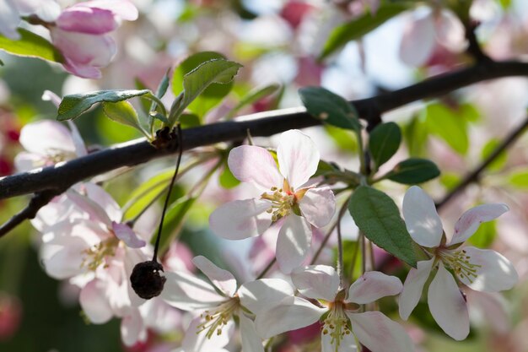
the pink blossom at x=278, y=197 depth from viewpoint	30.9cm
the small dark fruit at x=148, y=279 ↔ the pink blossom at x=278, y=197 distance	4.4cm
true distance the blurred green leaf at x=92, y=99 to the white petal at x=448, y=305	11.1cm
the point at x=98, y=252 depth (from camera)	33.5cm
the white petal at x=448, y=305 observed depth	29.9cm
